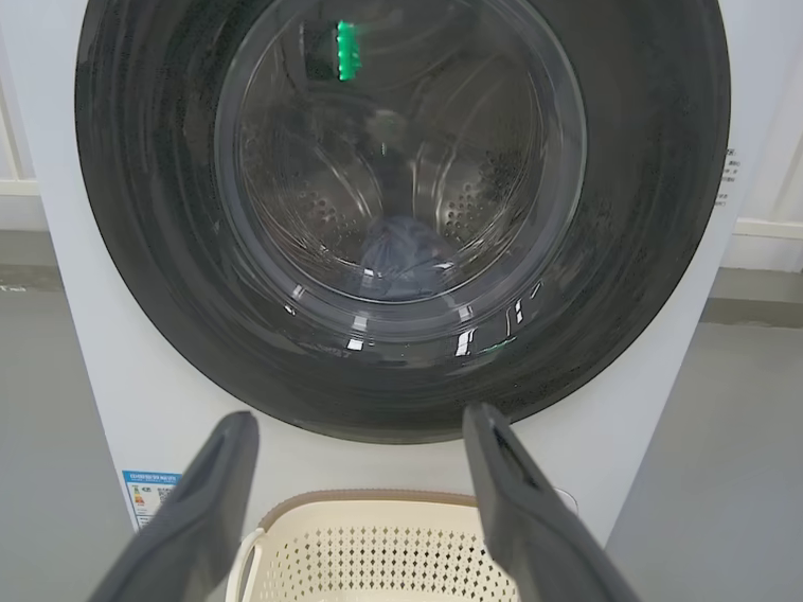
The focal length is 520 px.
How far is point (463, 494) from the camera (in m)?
0.58
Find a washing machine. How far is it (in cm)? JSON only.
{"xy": [393, 162], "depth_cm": 44.3}
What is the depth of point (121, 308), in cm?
47.1
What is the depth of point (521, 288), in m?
0.46
